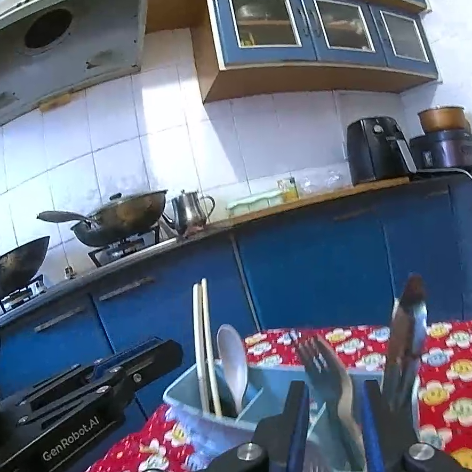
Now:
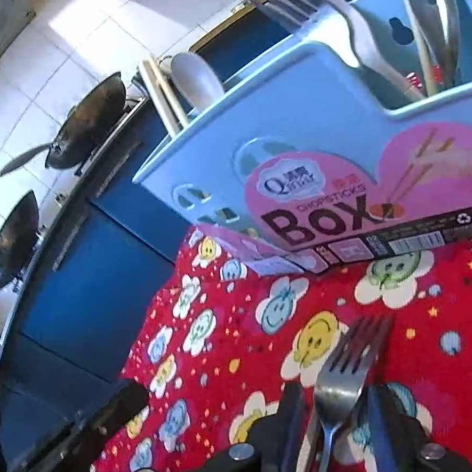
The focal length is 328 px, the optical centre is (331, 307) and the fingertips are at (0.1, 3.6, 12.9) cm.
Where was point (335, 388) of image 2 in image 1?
out of view
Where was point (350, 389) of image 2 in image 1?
out of view
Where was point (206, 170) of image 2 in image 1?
[210, 436]
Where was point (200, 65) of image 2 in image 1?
[239, 352]
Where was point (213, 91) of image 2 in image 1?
[240, 390]
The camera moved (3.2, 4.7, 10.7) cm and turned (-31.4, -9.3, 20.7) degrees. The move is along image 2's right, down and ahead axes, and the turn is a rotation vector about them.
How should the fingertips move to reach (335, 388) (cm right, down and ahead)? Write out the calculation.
Same point in image 1: out of view, so can't triangulate
Depth ≈ 12.3 cm
Right of the camera = (x − centre x) × depth / focal length = (335 − 331) × 12.3 / 328 = 0.2 cm
Down from the camera = (y − centre y) × depth / focal length = (388 − 307) × 12.3 / 328 = 3.0 cm
From the fingertips = (right, down, depth) − fingertips = (0.2, 3.0, 12.3) − (0.1, 3.6, 12.9) = (0.1, -0.6, -0.6) cm
Between the fingers? yes
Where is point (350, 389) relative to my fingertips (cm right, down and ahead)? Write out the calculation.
Same point in image 1: out of view, so can't triangulate
Depth ≈ 12.0 cm
Right of the camera = (x − centre x) × depth / focal length = (350 − 331) × 12.0 / 328 = 0.7 cm
Down from the camera = (y − centre y) × depth / focal length = (389 − 307) × 12.0 / 328 = 3.0 cm
From the fingertips = (right, down, depth) − fingertips = (0.7, 3.0, 12.0) − (0.1, 3.6, 12.9) = (0.6, -0.6, -0.9) cm
Between the fingers? yes
